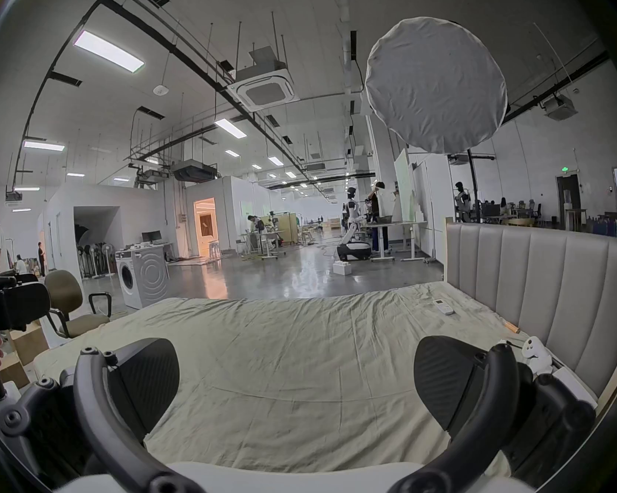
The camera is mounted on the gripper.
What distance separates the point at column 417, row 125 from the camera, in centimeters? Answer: 102.5
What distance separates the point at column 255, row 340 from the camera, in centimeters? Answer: 77.1
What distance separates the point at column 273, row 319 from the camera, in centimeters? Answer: 96.8
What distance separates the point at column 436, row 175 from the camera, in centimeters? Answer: 269.0
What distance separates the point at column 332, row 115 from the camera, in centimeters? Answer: 685.2
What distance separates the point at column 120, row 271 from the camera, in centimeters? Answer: 217.9
